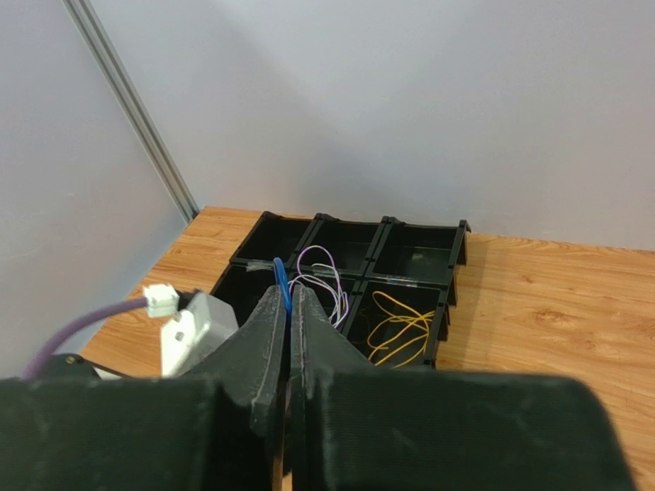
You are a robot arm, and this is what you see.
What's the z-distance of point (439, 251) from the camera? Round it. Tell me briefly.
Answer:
In camera coordinates, point (439, 251) has a depth of 79 cm.
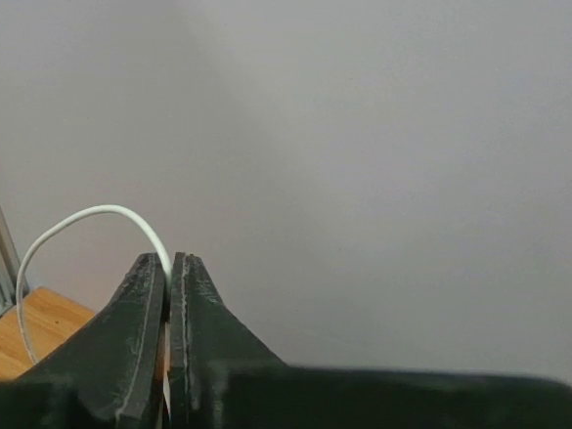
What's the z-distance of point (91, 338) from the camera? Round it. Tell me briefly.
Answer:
In camera coordinates, point (91, 338) has a depth of 9 cm.
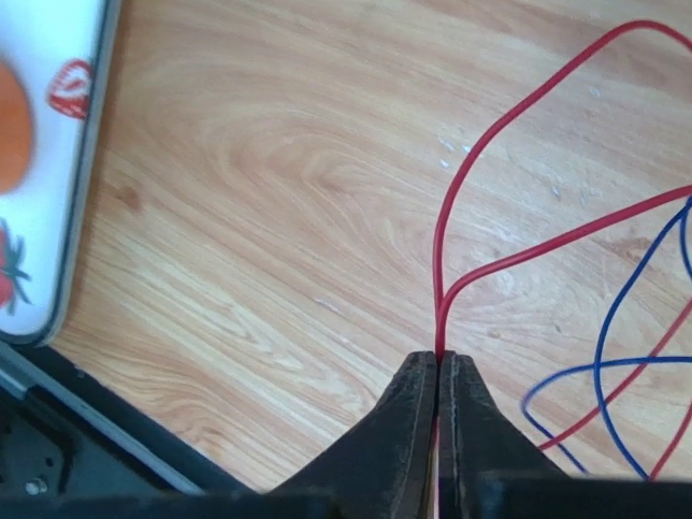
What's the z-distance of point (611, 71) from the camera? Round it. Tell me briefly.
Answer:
In camera coordinates, point (611, 71) has a depth of 25 cm.
